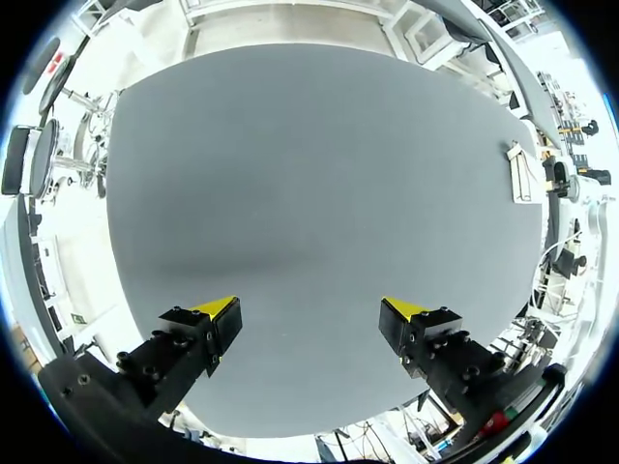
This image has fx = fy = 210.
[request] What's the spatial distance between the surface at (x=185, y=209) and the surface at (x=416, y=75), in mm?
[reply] 412 mm
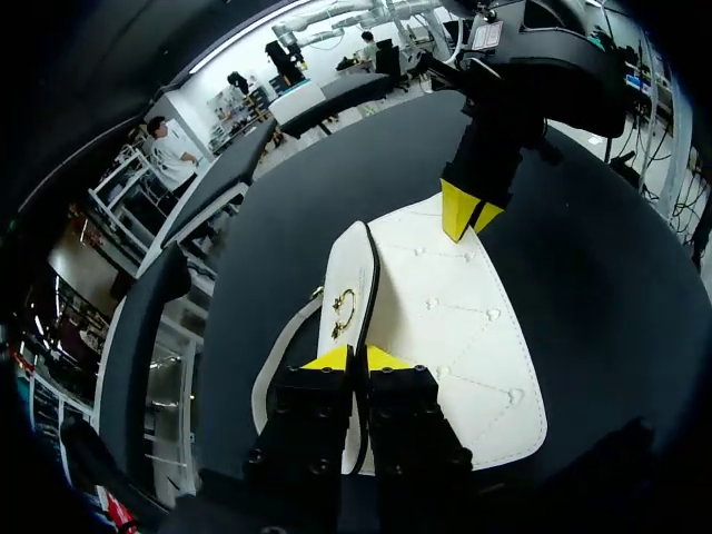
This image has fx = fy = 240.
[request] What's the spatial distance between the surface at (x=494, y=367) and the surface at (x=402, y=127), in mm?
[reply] 509 mm
